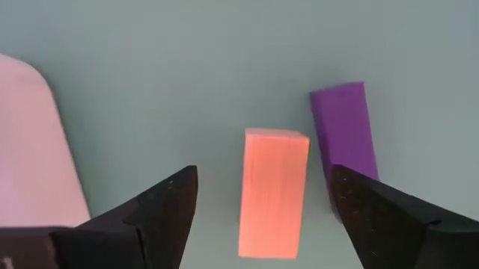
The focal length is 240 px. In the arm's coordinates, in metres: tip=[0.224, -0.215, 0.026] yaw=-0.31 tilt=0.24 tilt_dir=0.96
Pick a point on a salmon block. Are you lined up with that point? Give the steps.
Salmon block: pixel (273, 192)
Going straight down, the gripper lands at: (263, 179)
Offset right in the picture ~ 0.004 m
Offset up in the picture ~ -0.005 m
Picture right, in the arm's axes = (cos(yaw), sin(yaw)) = (cos(-0.31), sin(-0.31)) = (0.952, -0.305)
Picture up, in the arm's axes = (-sin(yaw), cos(yaw)) = (0.305, 0.952)
Move = offset right * picture right + offset up * picture up = 0.004 * (0.952, -0.305) + (-0.005) * (0.305, 0.952) = (0.002, -0.006) m
Goal = tip + move = (0.224, -0.215) + (0.002, -0.006) = (0.226, -0.221) m
Length of the move = sqrt(0.002**2 + (-0.006)**2) = 0.006 m
Lined up (within 0.02 m)? 0.006 < 0.02, so yes
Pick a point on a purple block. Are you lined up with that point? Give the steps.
Purple block: pixel (346, 142)
Going straight down, the gripper lands at: (263, 179)
Offset right in the picture ~ 0.041 m
Offset up in the picture ~ 0.015 m
Picture right, in the arm's axes = (cos(yaw), sin(yaw)) = (cos(-0.31), sin(-0.31)) = (0.952, -0.305)
Picture up, in the arm's axes = (-sin(yaw), cos(yaw)) = (0.305, 0.952)
Move = offset right * picture right + offset up * picture up = 0.041 * (0.952, -0.305) + 0.015 * (0.305, 0.952) = (0.044, 0.002) m
Goal = tip + move = (0.224, -0.215) + (0.044, 0.002) = (0.268, -0.213) m
Length of the move = sqrt(0.044**2 + 0.002**2) = 0.044 m
Lined up (within 0.02 m)? 0.044 >= 0.02, so no
